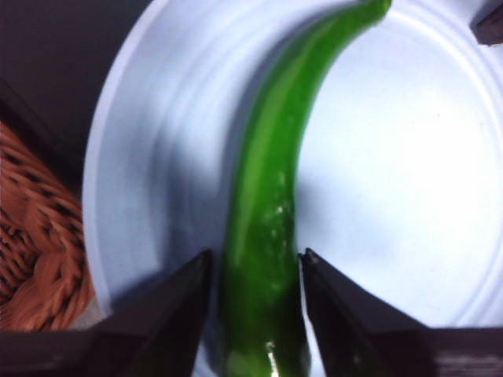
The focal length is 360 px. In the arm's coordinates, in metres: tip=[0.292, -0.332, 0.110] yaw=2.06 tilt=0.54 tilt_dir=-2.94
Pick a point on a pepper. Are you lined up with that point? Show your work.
Pepper: pixel (264, 213)
Where the gripper would land: (257, 261)
Gap right in the image ≈ -0.002 m
Gap up in the image ≈ 0.016 m
Image right, in the arm's axes = (cos(yaw), sin(yaw)) = (cos(2.06), sin(2.06)) = (-0.470, 0.883)
Image up, in the arm's axes = (-sin(yaw), cos(yaw)) = (-0.883, -0.470)
Move = gap right × image right + gap up × image up = -0.002 × (-0.470, 0.883) + 0.016 × (-0.883, -0.470) = (-0.013, -0.009) m
New position = tip + move = (0.292, -0.332) + (-0.013, -0.009) = (0.279, -0.341) m
Distance to move = √((-0.013)² + (-0.009)²) = 0.016 m
Lined up (within 0.02 m)? 0.016 < 0.02, so yes
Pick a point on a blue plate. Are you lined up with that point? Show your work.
Blue plate: pixel (157, 102)
Where the gripper would land: (257, 261)
Gap right in the image ≈ -0.036 m
Gap up in the image ≈ 0.053 m
Image right, in the arm's axes = (cos(yaw), sin(yaw)) = (cos(2.06), sin(2.06)) = (-0.470, 0.883)
Image up, in the arm's axes = (-sin(yaw), cos(yaw)) = (-0.883, -0.470)
Move = gap right × image right + gap up × image up = -0.036 × (-0.470, 0.883) + 0.053 × (-0.883, -0.470) = (-0.030, -0.057) m
New position = tip + move = (0.292, -0.332) + (-0.030, -0.057) = (0.262, -0.389) m
Distance to move = √((-0.030)² + (-0.057)²) = 0.064 m
Lined up (within 0.02 m)? 0.064 ≥ 0.02, so no
